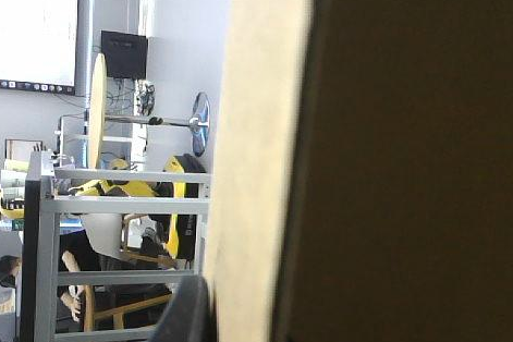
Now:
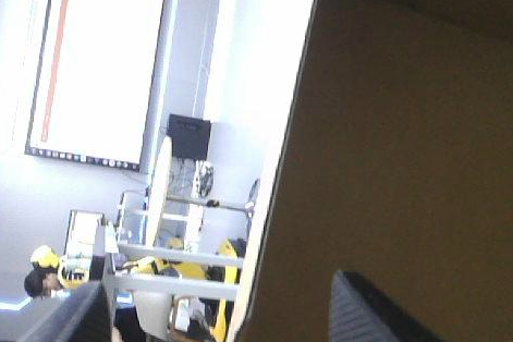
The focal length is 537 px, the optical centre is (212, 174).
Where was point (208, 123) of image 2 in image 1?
[144, 39]
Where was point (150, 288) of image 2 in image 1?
[98, 209]
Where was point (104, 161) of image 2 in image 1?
[35, 86]
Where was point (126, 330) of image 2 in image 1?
[79, 253]
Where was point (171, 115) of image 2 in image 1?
[103, 33]
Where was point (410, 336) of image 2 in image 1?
on the gripper
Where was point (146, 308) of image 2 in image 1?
[96, 230]
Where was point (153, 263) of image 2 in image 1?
[98, 185]
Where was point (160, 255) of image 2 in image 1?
[105, 176]
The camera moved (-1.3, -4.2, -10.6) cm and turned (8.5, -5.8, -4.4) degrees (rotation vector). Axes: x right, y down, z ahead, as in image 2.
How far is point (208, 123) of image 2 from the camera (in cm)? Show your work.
Same point in image 1: (144, 39)
Lens distortion: small
With the camera's turn undone = (144, 39) rotated by (-8.5, 5.8, 4.4) degrees = (207, 119)
Shift in y = 119 - 123 = -4 px, too small to triangulate
Depth ≈ 704.0 cm
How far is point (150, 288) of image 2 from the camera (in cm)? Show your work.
Same point in image 1: (98, 209)
Lens distortion: small
With the camera's turn undone = (98, 209) rotated by (-8.5, 5.8, 4.4) degrees = (147, 282)
Shift in y = 282 - 288 = -6 px, too small to triangulate
Depth ≈ 214.6 cm
